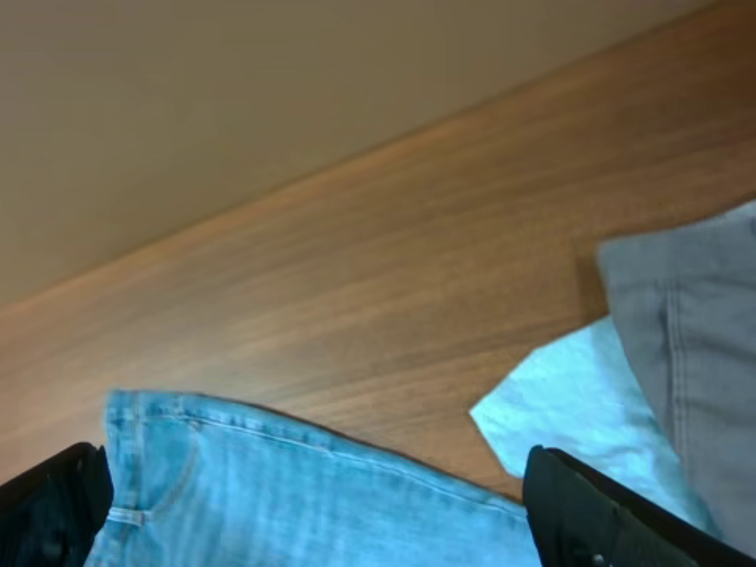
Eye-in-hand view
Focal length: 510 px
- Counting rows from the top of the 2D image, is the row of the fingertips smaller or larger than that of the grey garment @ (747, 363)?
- larger
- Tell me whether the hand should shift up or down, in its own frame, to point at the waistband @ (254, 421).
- down
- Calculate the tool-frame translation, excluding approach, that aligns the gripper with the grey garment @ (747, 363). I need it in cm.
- right: 25 cm and down: 10 cm
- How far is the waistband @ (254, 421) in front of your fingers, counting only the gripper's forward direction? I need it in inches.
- 12 in
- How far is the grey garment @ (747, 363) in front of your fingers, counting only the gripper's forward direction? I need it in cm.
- 18 cm
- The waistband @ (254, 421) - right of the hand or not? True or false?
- false
